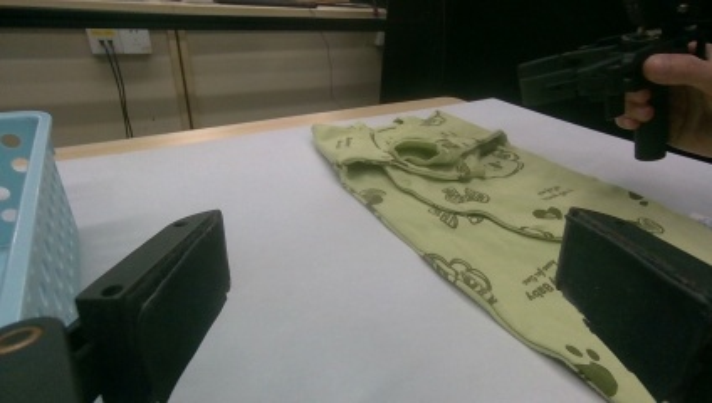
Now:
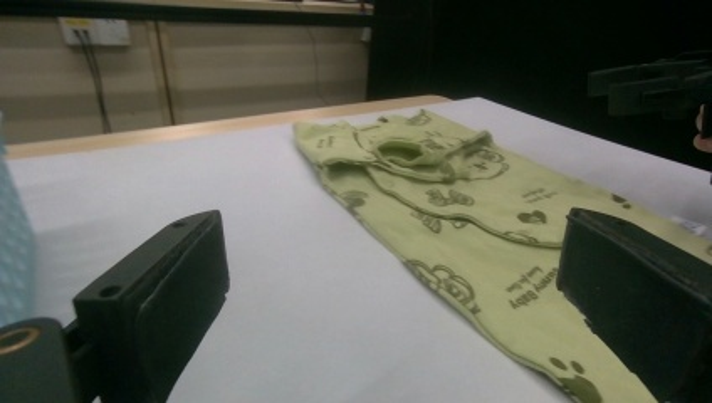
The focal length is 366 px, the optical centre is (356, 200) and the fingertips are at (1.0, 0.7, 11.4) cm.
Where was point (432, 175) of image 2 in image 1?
[448, 173]
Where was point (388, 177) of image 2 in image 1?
[405, 175]
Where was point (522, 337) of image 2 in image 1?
[539, 326]
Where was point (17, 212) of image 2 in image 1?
[65, 208]
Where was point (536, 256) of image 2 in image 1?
[552, 250]
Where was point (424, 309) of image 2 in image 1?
[440, 301]
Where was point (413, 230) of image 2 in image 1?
[431, 226]
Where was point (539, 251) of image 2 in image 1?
[555, 245]
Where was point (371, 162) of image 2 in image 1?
[389, 161]
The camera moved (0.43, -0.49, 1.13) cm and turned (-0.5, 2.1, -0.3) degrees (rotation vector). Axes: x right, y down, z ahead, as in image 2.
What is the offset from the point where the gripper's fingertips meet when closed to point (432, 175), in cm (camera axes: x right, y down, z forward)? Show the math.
Match in image 1: (448, 173)
Lens distortion: small
With the camera's turn undone = (448, 173) rotated by (0.5, -2.1, 0.3) degrees = (434, 170)
Parallax in y = 170 - 175 = -5 px, too small to triangulate
Depth by eye ≈ 34.8 cm
Right of the camera = (x - centre x) * depth / focal length = (432 - 356) * 34.8 / 366 = 7.2 cm
Down from the camera = (y - centre y) * depth / focal length = (175 - 200) * 34.8 / 366 = -2.4 cm
Offset = (right, down, depth) - fingertips = (7.2, -2.4, 34.8) - (1.0, 0.7, 11.4) = (6.2, -3.1, 23.4) cm
Would closing now pinch that exact spot? no
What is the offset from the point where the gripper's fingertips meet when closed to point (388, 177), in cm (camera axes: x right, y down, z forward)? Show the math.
Match in image 1: (405, 175)
Lens distortion: small
With the camera's turn undone = (405, 175) rotated by (0.5, -2.1, 0.3) degrees = (392, 172)
Parallax in y = 172 - 177 = -5 px, too small to triangulate
Depth by eye ≈ 33.8 cm
Right of the camera = (x - centre x) * depth / focal length = (388 - 356) * 33.8 / 366 = 3.0 cm
Down from the camera = (y - centre y) * depth / focal length = (177 - 200) * 33.8 / 366 = -2.1 cm
Offset = (right, down, depth) - fingertips = (3.0, -2.1, 33.8) - (1.0, 0.7, 11.4) = (2.0, -2.8, 22.4) cm
Would closing now pinch that exact spot? no
